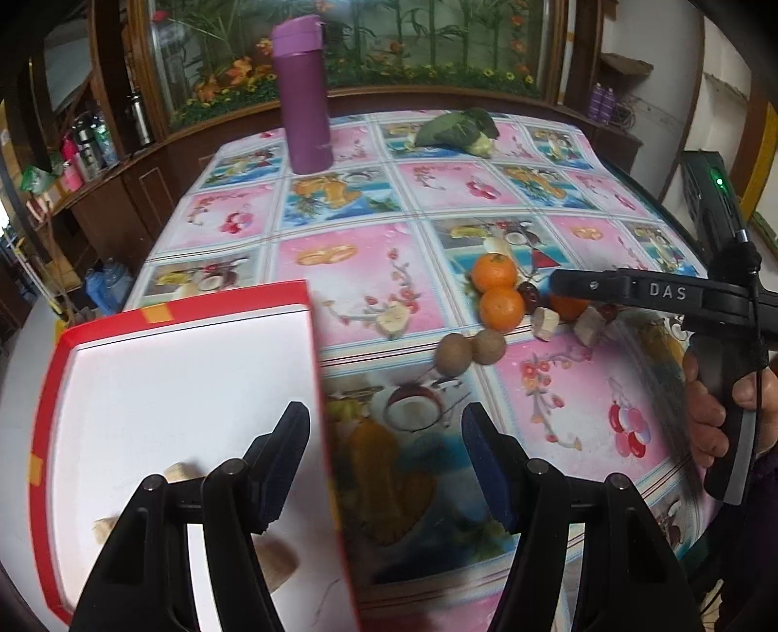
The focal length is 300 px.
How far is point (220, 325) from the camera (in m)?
0.200
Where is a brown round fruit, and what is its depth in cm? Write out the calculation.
Position in the image: (455, 352)
Edges: (446, 375), (460, 334)
Span in the image = √((460 - 446)² + (375 - 334)²) = 43 px
Physical span ≈ 2.6 cm
Depth = focal length · physical span / span in the image = 300 · 2.6 / 43 = 18.1 cm
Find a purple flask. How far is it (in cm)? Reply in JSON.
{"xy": [309, 121], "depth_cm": 30.6}
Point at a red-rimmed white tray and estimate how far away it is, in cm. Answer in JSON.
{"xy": [150, 389], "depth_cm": 16.4}
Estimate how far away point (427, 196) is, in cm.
31.5
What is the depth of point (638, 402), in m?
0.162
